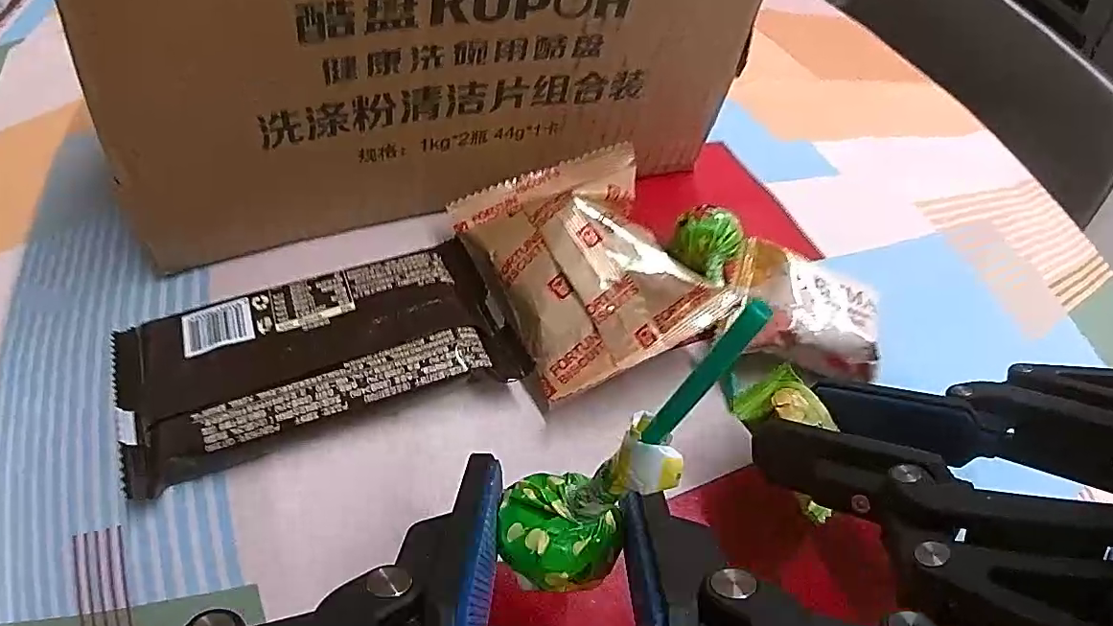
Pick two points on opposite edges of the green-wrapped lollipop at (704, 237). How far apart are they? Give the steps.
Physical size ≈ 2.5 cm
Edges: (676, 221), (736, 255)
Apparent size = √((736 - 676)² + (255 - 221)²) = 69 px
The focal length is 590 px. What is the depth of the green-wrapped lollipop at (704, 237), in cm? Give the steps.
Depth = focal length × physical size / apparent size = 590 × 2.5 / 69 = 21.4 cm
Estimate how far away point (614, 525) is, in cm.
10.4
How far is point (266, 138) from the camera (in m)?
0.155
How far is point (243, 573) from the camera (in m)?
0.128
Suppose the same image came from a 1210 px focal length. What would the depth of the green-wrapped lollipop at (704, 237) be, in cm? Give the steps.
Depth = focal length × physical size / apparent size = 1210 × 2.5 / 69 = 43.8 cm
